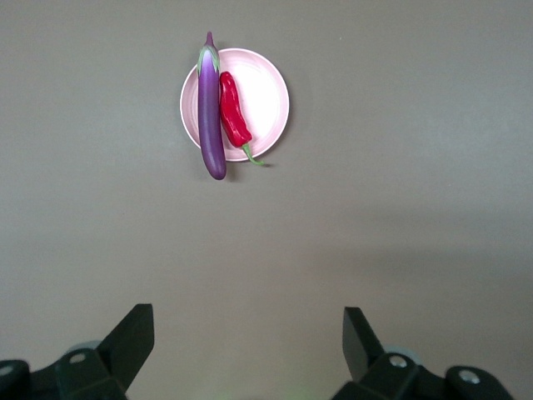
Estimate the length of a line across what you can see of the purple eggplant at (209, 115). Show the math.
Actual span ≈ 23.0 cm
Endpoints: (205, 41), (214, 177)
Span in the image = √((214 − 205)² + (177 − 41)²) = 136 px
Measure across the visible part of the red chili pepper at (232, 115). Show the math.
Actual span ≈ 14.8 cm
Endpoints: (220, 78), (248, 159)
Span in the image = √((248 − 220)² + (159 − 78)²) = 86 px
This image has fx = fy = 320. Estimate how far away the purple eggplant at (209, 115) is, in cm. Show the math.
Depth = focal length × actual span / span in the image = 320 × 23.0 / 136 = 54.1 cm
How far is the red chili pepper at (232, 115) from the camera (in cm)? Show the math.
Depth = focal length × actual span / span in the image = 320 × 14.8 / 86 = 55.1 cm
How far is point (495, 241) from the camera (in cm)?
60.7
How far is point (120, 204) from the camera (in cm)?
64.2
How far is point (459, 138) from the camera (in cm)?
58.8
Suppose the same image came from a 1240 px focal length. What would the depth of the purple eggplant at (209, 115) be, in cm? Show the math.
Depth = focal length × actual span / span in the image = 1240 × 23.0 / 136 = 209.7 cm
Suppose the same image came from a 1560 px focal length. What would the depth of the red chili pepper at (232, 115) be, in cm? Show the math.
Depth = focal length × actual span / span in the image = 1560 × 14.8 / 86 = 268.5 cm
